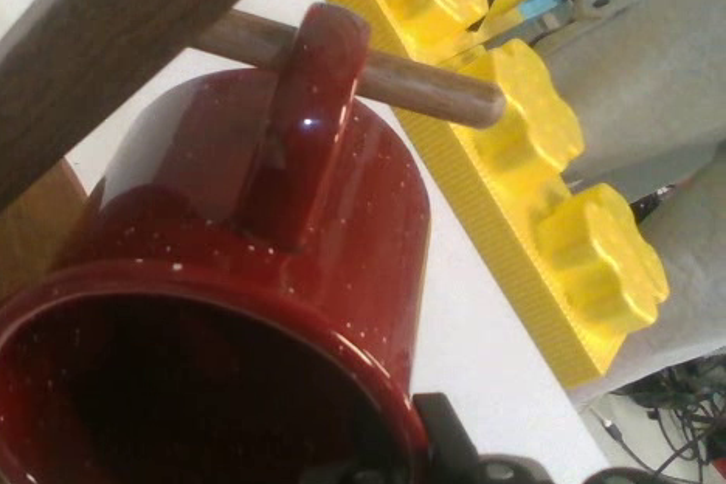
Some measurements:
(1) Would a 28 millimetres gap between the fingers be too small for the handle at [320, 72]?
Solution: no
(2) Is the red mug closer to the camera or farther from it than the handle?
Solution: farther
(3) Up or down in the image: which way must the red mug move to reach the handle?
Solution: up
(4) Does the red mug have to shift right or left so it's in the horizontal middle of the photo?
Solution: right
